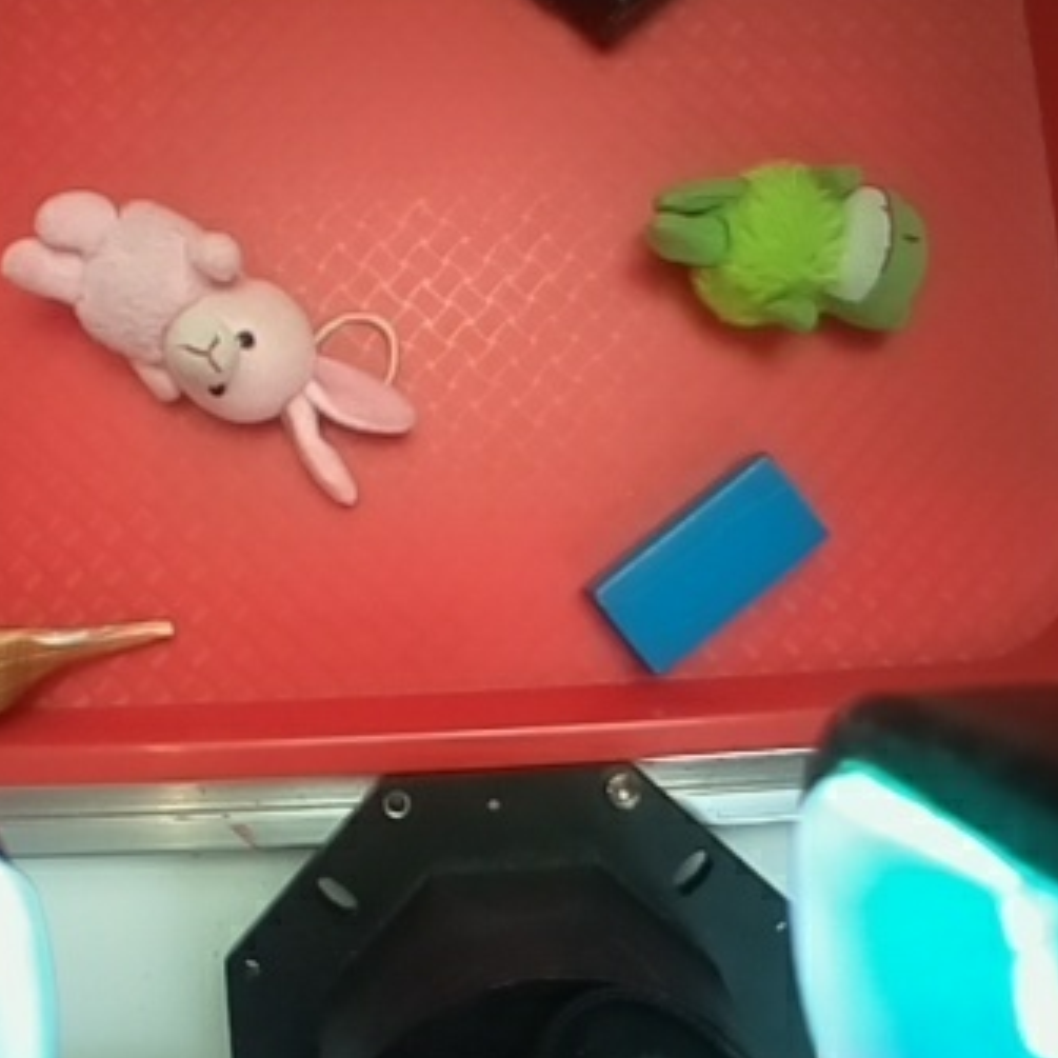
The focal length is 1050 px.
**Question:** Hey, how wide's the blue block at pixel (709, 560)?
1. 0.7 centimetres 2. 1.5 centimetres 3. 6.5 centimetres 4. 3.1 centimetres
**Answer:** 4

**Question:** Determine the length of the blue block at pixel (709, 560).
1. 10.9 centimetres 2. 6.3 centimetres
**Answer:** 2

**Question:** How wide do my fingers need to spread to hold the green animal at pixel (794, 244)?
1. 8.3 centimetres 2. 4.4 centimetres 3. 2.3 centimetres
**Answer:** 2

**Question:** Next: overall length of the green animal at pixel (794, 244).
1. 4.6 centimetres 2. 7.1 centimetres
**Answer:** 2

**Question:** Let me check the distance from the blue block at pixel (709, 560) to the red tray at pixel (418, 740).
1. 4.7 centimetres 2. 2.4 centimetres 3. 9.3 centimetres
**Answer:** 3

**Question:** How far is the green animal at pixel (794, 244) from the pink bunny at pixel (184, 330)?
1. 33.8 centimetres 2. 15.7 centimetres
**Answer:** 2

